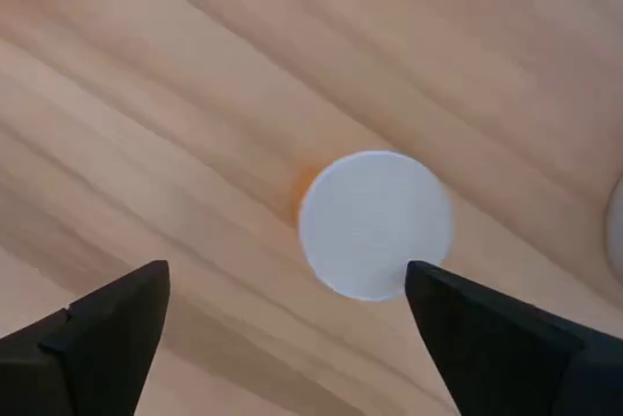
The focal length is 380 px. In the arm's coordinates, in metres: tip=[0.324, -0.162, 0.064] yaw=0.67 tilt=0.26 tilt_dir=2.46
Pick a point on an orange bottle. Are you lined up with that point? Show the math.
Orange bottle: at (375, 225)
Spot straight below the gripper: (287, 234)
Error right in the picture ≈ 0.026 m
Error up in the picture ≈ 0.013 m
Picture right, in the arm's axes = (cos(yaw), sin(yaw)) = (cos(0.67), sin(0.67)) = (0.784, 0.621)
Picture up, in the arm's axes = (-sin(yaw), cos(yaw)) = (-0.621, 0.784)
Move = error right × picture right + error up × picture up = 0.026 × (0.784, 0.621) + 0.013 × (-0.621, 0.784) = (0.012, 0.026) m
New position = tip + move = (0.324, -0.162) + (0.012, 0.026) = (0.336, -0.136) m
Distance to move = √(0.012² + 0.026²) = 0.029 m
Lined up (within 0.02 m)? 0.029 ≥ 0.02, so no
